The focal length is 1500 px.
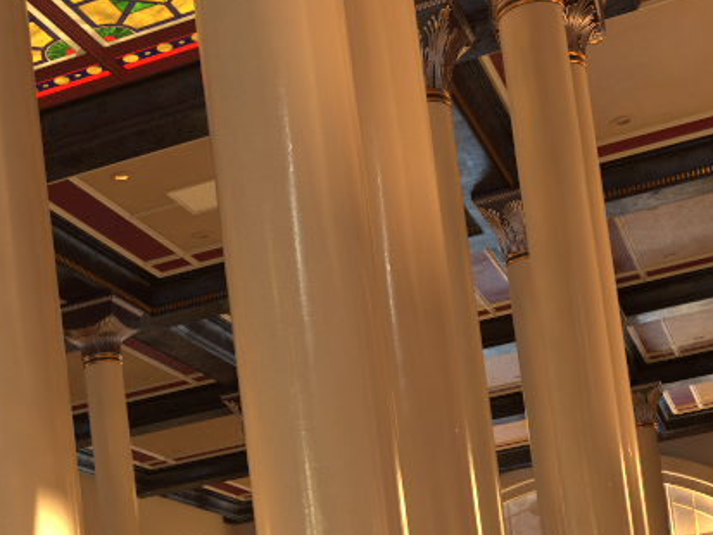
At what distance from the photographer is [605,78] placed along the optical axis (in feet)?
39.3

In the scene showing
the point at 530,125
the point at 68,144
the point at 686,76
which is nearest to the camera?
the point at 530,125

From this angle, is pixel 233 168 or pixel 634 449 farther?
pixel 634 449

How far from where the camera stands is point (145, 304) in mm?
14501

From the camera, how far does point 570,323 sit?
8.17 metres

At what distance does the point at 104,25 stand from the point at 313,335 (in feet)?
22.8

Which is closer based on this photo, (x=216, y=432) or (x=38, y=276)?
(x=38, y=276)

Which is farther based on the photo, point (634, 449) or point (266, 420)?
point (634, 449)

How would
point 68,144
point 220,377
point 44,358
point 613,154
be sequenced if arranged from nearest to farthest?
point 44,358
point 68,144
point 613,154
point 220,377

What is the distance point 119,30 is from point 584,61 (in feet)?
9.51

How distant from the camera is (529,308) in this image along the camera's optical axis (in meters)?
12.7

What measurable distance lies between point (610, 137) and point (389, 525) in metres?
10.1

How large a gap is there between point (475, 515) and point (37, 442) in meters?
1.26

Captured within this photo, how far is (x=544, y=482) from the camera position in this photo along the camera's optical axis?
1228 cm

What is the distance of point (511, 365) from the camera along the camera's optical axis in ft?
64.6

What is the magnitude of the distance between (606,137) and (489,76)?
183 cm

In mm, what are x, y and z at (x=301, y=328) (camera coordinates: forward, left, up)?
(3407, 122, -135)

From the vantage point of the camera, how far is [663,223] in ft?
50.3

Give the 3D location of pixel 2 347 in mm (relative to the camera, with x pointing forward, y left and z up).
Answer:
(3663, 854, -187)

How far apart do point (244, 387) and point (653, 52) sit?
873cm

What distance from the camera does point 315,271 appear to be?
3.45 meters

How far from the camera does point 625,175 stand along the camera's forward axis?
1355 centimetres

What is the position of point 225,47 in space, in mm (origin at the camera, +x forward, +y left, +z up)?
(3658, 312, 484)
